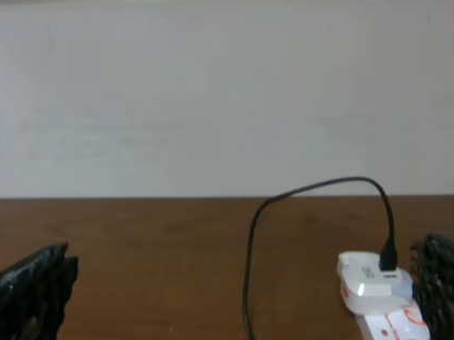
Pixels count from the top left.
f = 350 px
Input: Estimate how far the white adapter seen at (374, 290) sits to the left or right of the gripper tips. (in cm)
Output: Should be 13.8 centimetres to the right.
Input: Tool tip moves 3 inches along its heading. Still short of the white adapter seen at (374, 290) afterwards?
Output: yes
